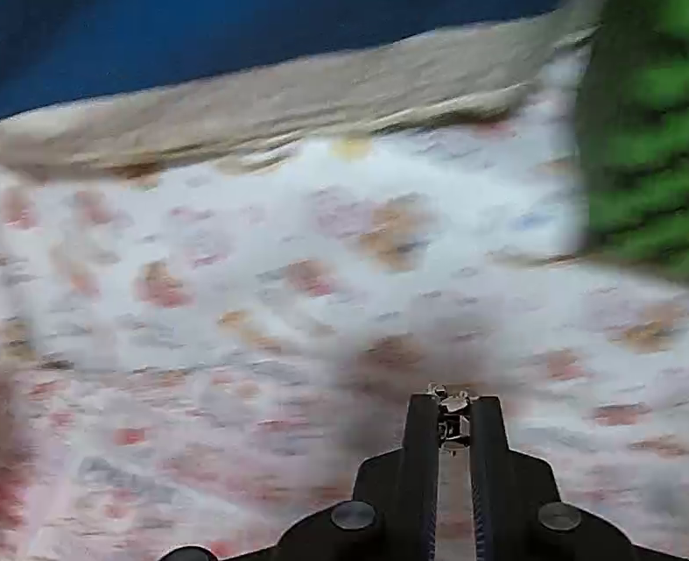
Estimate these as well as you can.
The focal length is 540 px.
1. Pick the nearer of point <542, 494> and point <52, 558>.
point <542, 494>
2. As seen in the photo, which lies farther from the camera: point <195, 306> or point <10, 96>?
point <195, 306>
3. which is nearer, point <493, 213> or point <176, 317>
point <493, 213>
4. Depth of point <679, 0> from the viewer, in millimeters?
126 millimeters
